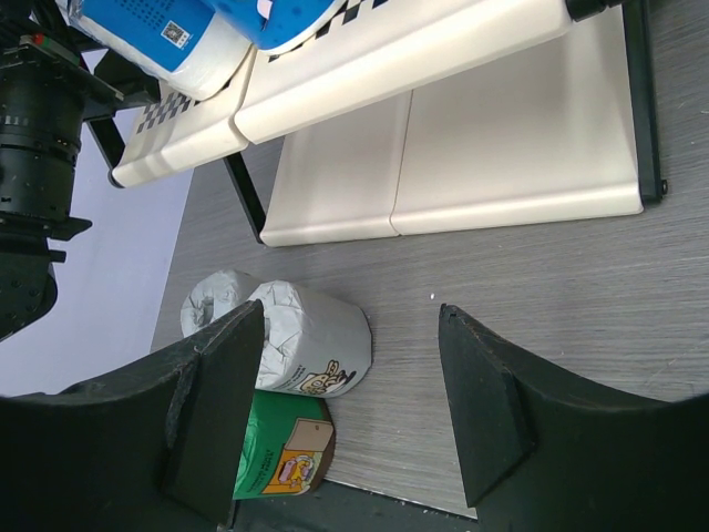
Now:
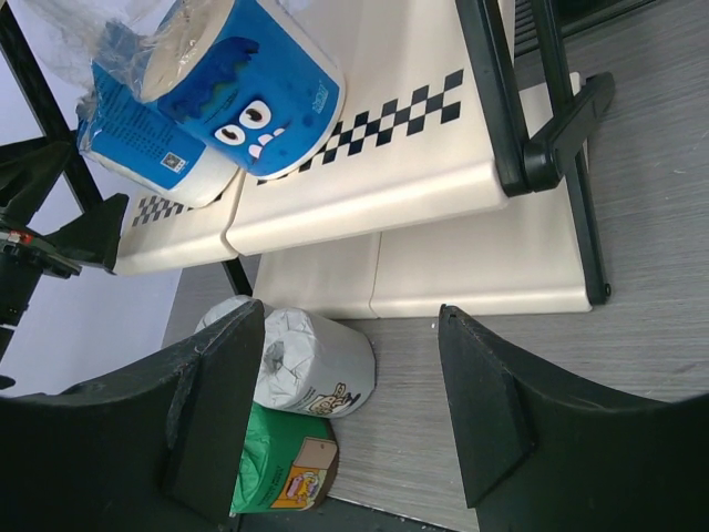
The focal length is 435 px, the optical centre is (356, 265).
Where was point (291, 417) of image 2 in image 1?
[281, 397]
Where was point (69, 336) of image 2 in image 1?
[58, 320]
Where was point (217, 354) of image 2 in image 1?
on the gripper
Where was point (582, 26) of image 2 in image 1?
out of view
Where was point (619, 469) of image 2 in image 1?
on the gripper
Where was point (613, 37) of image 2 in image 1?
out of view
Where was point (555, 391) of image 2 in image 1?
on the gripper
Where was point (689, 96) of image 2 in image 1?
out of view
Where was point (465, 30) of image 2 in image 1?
out of view
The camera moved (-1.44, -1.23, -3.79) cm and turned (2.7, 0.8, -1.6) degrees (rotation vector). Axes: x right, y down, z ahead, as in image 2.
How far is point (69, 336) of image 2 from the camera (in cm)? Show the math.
In image 1: (58, 320)
Lens distortion: small
Without the rotation = (58, 320) rotated by (-2.7, -0.8, 1.6) degrees = (45, 333)
Parallax in x = 45 − 69 = -24 px
Pixels from centre = 45 − 356 = -311 px
Depth = (focal length × move right − pixels from centre × move ahead) / parallax = (435 × (-1.44) − (-311) × (-3.79)) / (-24) = (-626.4 − 1178.69) / (-24) = -1805.09 / (-24) = 75.2 cm
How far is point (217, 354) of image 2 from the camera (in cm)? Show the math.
In image 1: it moves with the camera, so can't triangulate
Depth by eye ≈ 10.2 cm
